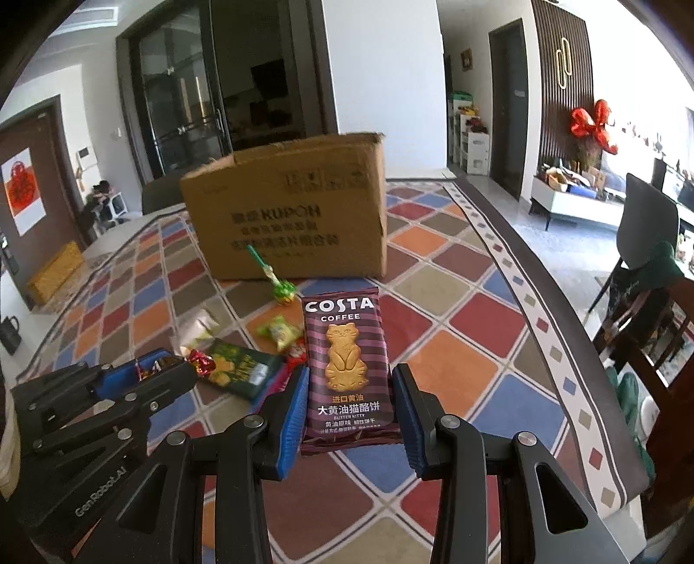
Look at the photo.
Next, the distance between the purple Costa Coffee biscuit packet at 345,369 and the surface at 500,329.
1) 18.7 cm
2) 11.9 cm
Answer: 1)
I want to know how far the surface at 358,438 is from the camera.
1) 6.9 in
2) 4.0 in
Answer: 2)
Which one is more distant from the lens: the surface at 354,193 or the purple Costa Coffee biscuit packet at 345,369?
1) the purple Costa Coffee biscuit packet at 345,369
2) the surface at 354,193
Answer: 2)
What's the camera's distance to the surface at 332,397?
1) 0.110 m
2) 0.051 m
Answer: 1)
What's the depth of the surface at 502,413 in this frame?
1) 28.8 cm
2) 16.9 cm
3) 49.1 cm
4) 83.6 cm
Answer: 2)
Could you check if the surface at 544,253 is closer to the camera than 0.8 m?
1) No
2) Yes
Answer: 1)
